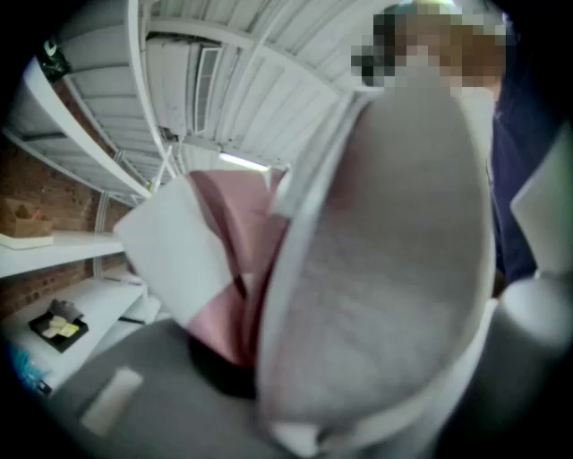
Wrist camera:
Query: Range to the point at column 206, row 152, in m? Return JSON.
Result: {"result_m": 2.455}
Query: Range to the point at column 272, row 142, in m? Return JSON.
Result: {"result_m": 2.167}
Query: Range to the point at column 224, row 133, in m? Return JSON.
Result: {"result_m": 1.881}
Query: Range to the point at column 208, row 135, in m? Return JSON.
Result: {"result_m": 1.941}
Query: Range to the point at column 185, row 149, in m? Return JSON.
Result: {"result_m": 2.231}
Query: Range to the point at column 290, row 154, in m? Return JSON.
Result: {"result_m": 2.472}
